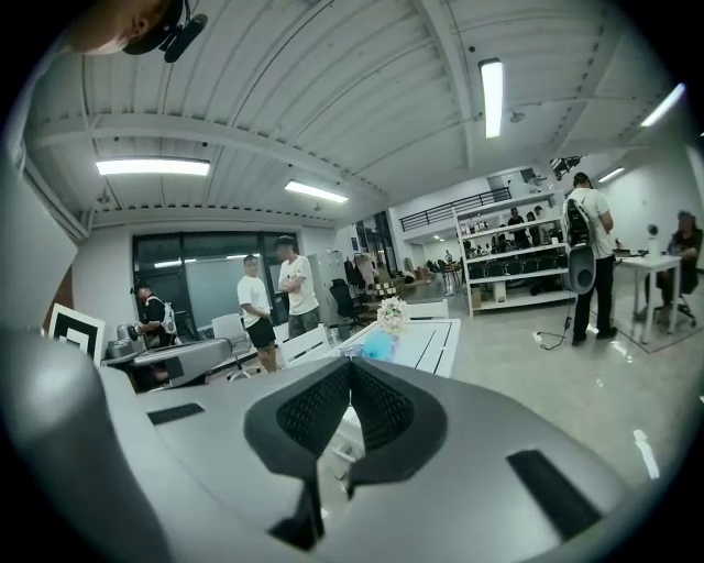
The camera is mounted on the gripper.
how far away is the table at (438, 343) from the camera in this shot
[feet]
2.2 ft
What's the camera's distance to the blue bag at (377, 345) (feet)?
1.9 ft
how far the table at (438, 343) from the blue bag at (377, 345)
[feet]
1.0 ft
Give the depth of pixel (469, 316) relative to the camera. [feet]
8.6 ft
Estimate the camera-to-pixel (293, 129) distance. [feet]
4.6 ft
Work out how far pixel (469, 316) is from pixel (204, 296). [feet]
16.0 ft
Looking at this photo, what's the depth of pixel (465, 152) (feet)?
6.8 ft
